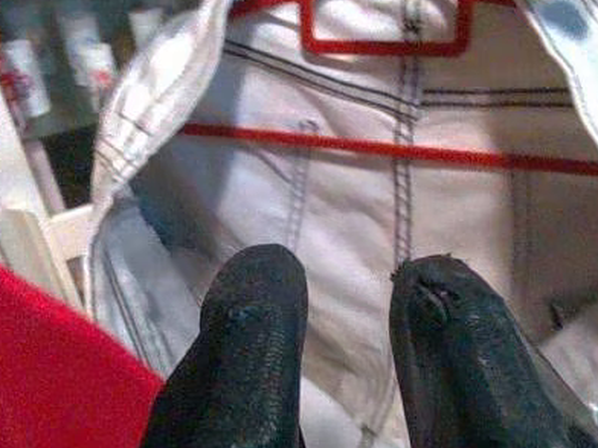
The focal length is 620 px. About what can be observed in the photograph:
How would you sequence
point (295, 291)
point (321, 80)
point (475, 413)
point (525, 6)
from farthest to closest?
point (321, 80) > point (525, 6) > point (295, 291) > point (475, 413)

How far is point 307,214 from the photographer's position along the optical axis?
0.325 meters

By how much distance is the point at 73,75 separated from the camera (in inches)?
30.07

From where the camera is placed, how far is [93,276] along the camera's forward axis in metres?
0.268

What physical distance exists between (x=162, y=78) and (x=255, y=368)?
0.746 feet

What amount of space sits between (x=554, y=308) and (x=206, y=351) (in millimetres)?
241

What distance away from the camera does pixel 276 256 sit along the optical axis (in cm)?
9.3

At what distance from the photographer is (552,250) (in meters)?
0.268

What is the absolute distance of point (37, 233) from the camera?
73.4 cm

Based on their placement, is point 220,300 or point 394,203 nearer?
point 220,300

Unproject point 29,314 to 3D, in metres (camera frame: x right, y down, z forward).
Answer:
(-0.072, 0.025, 0.166)

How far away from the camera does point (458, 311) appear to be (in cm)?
7.6

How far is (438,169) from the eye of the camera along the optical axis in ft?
0.934

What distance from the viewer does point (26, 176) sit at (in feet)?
2.314

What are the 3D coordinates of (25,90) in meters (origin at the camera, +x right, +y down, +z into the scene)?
(-0.319, -0.155, 0.724)

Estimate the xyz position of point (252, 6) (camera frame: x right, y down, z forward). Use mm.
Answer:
(-21, -100, 289)

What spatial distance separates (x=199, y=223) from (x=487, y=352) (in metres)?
0.285

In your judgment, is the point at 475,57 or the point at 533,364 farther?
the point at 475,57

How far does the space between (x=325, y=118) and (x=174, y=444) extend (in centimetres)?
24.7

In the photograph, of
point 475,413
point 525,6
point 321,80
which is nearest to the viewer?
point 475,413

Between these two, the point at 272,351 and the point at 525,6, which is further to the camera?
the point at 525,6

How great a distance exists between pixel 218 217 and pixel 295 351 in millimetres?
269
